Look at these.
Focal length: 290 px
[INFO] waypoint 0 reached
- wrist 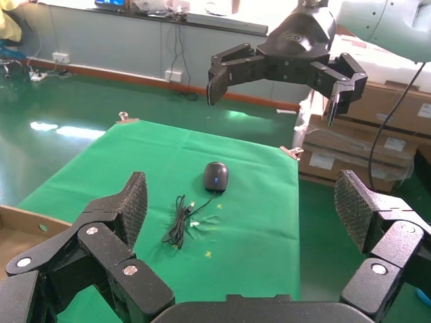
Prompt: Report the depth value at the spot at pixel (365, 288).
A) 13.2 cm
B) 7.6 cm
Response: B

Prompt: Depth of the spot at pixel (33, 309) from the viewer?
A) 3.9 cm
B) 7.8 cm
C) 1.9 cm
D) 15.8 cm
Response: B

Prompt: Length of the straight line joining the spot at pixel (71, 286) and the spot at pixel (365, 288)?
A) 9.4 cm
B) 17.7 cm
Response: A

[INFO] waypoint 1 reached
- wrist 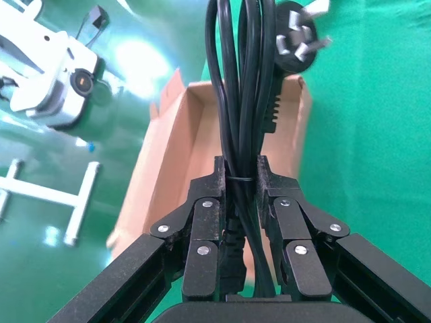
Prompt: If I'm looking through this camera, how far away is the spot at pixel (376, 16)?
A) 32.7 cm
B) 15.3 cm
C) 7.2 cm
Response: A

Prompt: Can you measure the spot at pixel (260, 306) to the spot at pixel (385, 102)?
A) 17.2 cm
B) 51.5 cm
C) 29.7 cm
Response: C

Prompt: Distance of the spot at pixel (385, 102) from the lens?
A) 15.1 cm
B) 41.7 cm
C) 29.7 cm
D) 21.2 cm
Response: C

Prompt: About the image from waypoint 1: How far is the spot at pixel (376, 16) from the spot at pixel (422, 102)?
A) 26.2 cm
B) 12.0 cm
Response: B

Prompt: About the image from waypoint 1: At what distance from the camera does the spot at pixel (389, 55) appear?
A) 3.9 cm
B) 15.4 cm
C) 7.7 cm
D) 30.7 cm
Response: D

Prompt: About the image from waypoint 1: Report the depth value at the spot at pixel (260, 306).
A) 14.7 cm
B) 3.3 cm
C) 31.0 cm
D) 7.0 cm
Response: D

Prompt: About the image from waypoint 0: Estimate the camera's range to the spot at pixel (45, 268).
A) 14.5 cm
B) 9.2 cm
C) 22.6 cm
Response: B

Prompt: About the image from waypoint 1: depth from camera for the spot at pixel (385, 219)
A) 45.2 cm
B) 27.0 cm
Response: B

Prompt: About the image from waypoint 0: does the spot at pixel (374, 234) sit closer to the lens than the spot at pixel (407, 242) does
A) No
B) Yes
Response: A

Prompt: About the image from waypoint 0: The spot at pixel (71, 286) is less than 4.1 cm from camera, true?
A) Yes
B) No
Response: B

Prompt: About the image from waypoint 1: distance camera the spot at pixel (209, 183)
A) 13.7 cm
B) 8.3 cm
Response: A

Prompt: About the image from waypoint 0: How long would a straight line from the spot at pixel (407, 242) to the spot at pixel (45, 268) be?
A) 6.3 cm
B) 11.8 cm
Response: B

